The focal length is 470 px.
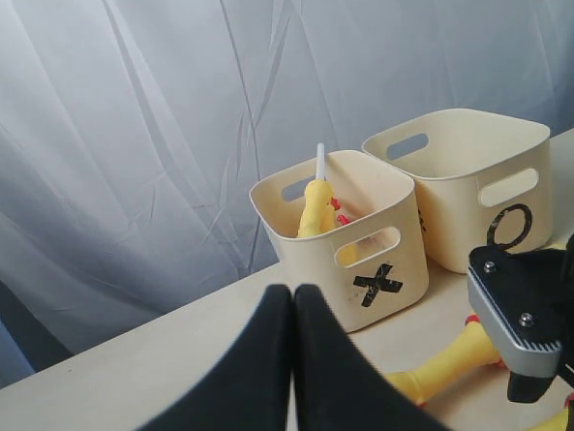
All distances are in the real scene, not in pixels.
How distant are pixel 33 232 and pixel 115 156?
21.9 cm

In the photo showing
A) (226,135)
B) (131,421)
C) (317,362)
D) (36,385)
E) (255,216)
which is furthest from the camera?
(255,216)

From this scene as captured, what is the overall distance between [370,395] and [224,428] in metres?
0.02

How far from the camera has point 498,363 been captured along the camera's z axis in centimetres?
46.1

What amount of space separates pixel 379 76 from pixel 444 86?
14.2 cm

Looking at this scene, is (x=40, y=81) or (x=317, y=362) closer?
(x=317, y=362)

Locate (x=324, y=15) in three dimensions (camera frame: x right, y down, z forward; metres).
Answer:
(0.065, -0.343, 0.802)

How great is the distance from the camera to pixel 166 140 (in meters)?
0.81

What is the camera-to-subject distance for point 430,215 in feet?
1.92

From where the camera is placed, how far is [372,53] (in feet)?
2.79

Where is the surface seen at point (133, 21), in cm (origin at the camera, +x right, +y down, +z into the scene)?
(-23.6, -29.7, 72.4)

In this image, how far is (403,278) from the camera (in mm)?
562

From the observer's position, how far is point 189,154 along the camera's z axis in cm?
82.7

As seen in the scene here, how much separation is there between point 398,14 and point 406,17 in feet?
0.06

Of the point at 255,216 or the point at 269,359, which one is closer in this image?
the point at 269,359

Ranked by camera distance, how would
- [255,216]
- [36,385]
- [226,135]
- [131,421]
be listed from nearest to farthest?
[131,421], [36,385], [226,135], [255,216]

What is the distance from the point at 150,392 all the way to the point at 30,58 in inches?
20.29

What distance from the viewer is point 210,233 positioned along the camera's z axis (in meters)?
0.90

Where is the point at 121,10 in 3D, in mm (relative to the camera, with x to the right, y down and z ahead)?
(-251, -311, 714)

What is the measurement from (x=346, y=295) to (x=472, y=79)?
60.0 centimetres

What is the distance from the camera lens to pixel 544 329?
0.787 ft

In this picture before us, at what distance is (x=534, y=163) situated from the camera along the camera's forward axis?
0.55 metres

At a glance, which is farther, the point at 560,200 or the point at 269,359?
the point at 560,200
